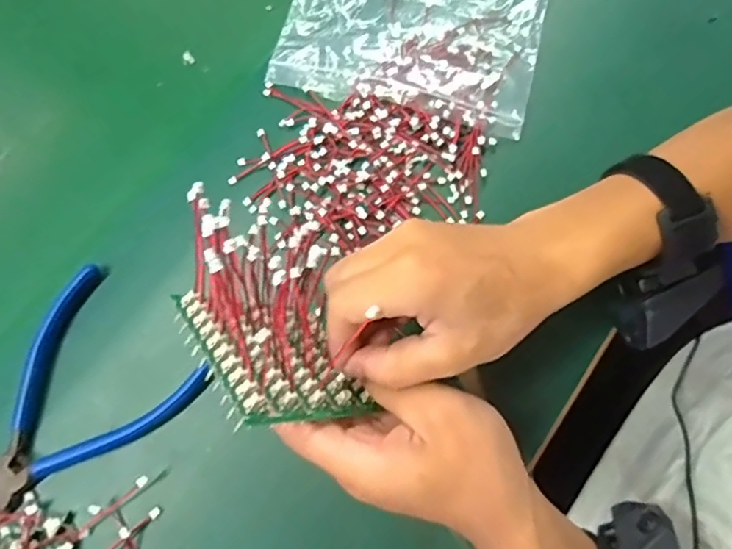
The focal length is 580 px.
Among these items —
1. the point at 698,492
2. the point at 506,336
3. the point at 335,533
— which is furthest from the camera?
the point at 698,492

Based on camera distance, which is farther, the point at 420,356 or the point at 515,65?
the point at 515,65

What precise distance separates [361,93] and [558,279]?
7.65 inches

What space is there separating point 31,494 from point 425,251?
27.9cm

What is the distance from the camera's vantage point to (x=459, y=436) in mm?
278

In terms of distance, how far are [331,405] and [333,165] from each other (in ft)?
0.526

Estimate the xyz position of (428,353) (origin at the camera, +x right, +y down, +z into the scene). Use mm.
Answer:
(31, 35, 277)

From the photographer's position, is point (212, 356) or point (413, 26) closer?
point (212, 356)

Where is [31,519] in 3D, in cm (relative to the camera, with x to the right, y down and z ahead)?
(-18.0, 13.1, 38.3)

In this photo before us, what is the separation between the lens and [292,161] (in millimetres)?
390

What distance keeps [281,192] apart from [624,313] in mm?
225

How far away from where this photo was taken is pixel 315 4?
402 mm

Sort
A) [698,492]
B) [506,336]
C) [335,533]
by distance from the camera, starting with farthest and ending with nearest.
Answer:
1. [698,492]
2. [335,533]
3. [506,336]

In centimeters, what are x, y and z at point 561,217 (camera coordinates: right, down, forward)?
(10.4, -3.0, 29.5)

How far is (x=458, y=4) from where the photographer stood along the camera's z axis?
15.38 inches

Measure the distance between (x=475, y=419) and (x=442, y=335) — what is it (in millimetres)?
44

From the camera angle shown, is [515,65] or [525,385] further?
[525,385]

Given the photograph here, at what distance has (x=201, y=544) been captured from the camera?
372 mm

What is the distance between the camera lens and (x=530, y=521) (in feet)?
0.961

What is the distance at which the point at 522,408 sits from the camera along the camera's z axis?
0.417 m

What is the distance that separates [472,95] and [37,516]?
354 millimetres

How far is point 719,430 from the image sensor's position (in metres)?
0.434

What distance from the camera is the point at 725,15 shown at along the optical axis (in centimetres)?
36.5
